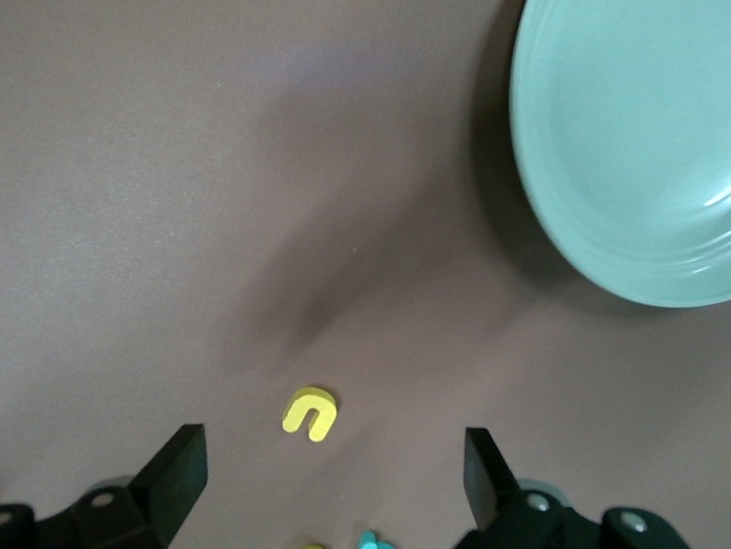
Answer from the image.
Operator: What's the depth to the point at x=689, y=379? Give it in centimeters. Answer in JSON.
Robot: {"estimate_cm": 25.4}
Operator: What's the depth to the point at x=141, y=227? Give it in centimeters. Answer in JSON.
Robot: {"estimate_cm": 18.9}
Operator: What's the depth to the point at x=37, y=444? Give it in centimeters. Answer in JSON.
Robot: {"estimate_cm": 20.9}
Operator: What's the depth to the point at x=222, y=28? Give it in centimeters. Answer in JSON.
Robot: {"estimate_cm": 17.2}
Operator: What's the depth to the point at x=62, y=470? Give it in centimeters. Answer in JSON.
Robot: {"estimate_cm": 21.5}
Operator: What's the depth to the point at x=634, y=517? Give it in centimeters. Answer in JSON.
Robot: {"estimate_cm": 9.6}
